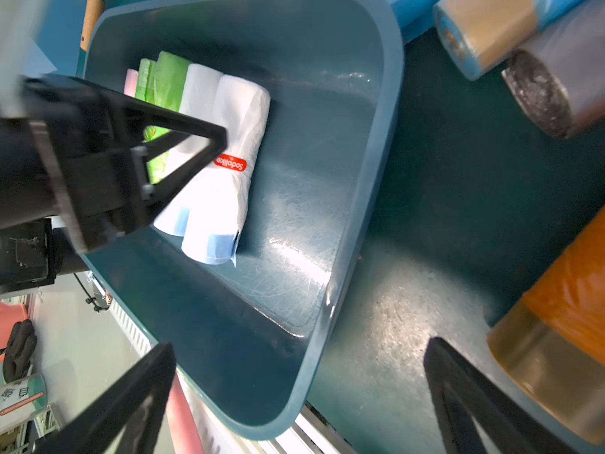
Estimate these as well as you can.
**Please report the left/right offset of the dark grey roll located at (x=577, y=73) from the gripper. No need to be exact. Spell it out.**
One hundred twelve millimetres right

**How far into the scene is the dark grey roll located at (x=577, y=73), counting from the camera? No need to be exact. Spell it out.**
One hundred two millimetres

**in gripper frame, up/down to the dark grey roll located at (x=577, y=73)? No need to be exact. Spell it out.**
Ninety millimetres up

